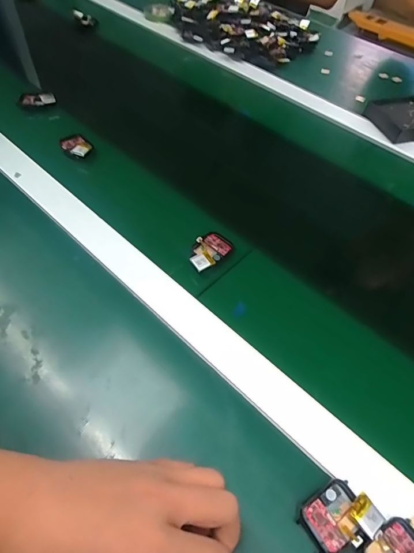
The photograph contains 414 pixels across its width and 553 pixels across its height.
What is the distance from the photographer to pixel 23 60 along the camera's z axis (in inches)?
44.65

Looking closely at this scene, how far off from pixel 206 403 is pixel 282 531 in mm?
374

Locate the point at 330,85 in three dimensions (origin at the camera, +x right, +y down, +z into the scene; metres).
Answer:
(0.232, -0.361, 0.691)

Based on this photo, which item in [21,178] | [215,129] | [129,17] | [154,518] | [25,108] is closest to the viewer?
[154,518]

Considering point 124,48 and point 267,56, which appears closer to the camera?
point 267,56

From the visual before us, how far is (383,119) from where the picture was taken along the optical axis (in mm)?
586

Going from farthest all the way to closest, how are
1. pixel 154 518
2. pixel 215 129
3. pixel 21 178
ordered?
pixel 215 129 → pixel 21 178 → pixel 154 518

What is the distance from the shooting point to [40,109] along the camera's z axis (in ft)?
1.805

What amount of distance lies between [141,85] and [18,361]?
0.751m

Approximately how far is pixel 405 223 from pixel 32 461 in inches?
39.55

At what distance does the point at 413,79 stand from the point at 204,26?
45.7 centimetres

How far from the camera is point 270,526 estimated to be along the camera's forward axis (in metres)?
0.264

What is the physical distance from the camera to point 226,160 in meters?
1.006

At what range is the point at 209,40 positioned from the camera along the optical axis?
2.323ft

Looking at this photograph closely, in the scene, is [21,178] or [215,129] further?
[215,129]

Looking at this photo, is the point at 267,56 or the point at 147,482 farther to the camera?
the point at 267,56

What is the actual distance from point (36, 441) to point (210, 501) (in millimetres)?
158

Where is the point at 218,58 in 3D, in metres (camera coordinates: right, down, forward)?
(0.022, -0.410, 0.687)

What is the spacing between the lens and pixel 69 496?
0.716ft

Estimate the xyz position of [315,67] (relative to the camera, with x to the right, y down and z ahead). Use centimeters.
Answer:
(20.9, -40.1, 70.3)

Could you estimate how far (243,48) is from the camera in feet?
2.236

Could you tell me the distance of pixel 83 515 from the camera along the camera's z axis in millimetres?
207

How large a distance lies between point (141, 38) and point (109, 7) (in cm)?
9.2
